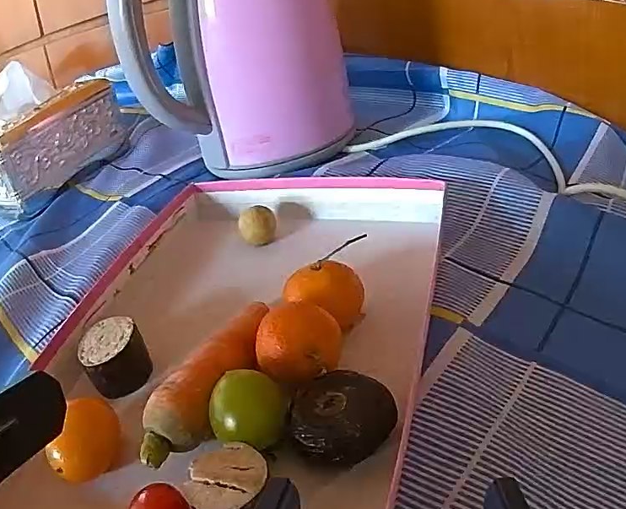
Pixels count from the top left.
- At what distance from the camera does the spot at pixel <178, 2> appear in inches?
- 14.2 inches
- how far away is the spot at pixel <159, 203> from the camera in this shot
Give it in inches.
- 16.9 inches
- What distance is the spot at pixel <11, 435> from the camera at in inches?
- 4.1 inches
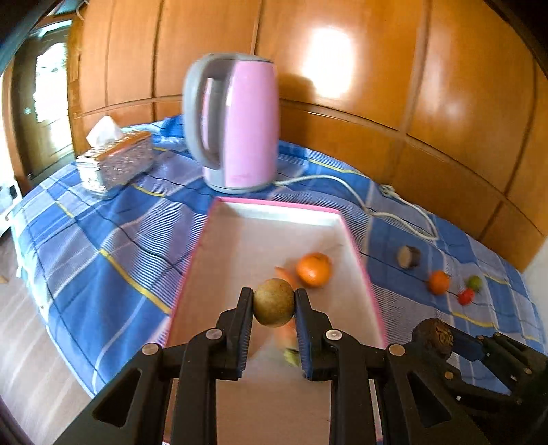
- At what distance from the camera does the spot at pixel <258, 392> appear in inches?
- 5.4 inches
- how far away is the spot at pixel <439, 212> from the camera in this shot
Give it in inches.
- 16.8 inches
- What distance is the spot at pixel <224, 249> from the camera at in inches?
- 9.9 inches
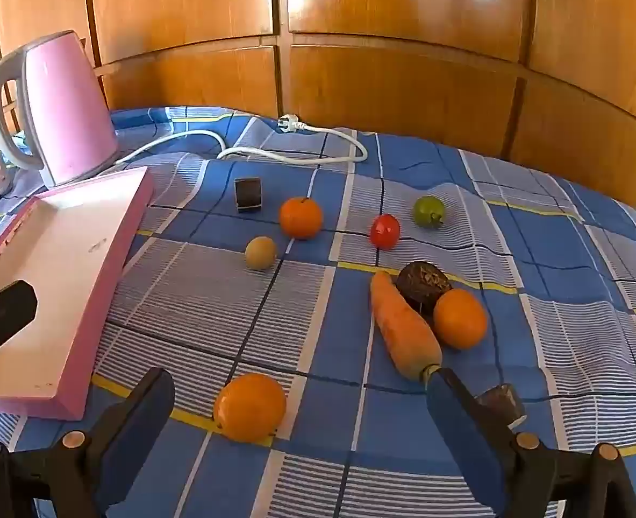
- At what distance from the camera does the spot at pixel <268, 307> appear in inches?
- 9.0 inches
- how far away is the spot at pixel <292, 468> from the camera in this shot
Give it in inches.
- 5.6 inches
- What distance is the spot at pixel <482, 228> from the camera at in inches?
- 11.9 inches
